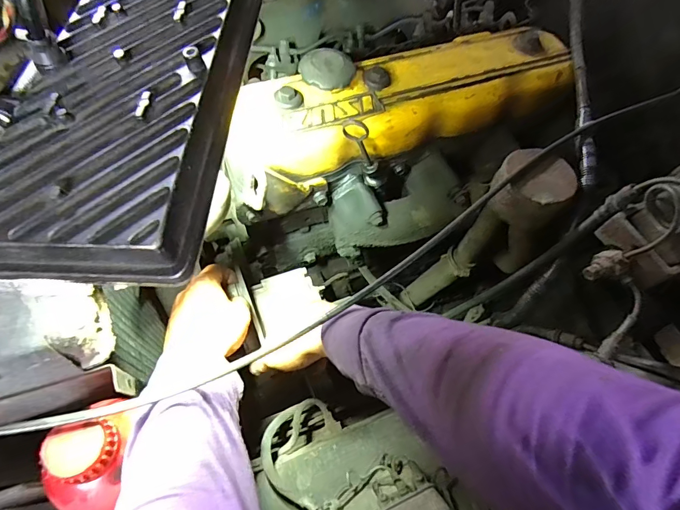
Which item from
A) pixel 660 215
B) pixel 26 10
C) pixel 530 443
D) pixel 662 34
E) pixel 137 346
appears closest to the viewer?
pixel 26 10

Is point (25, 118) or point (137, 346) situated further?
point (137, 346)

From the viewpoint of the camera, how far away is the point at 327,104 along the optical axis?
0.481 m

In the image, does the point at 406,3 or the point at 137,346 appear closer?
the point at 137,346

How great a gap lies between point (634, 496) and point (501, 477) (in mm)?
66

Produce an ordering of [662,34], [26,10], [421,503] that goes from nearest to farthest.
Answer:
[26,10]
[421,503]
[662,34]

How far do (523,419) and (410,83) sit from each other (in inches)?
16.65

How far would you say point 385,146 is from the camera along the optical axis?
1.712ft

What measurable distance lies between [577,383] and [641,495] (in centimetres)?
5.2

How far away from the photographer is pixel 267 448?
16.94 inches

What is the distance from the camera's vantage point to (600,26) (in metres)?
0.647

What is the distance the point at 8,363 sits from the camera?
0.265m

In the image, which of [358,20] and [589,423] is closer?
[589,423]

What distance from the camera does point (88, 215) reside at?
16.4 centimetres

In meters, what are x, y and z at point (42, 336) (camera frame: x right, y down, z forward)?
(-0.194, 0.053, 0.264)

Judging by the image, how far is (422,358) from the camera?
0.284 m

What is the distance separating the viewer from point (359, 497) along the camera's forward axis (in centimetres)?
37.1

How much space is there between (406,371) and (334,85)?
346 millimetres

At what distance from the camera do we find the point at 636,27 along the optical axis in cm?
59.7

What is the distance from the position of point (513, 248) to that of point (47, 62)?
52.2 cm

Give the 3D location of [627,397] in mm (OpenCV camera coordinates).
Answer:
(146, 72, 206)

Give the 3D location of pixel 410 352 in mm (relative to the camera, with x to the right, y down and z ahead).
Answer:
(51, 70, 291)

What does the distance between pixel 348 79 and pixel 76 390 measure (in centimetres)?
42.3
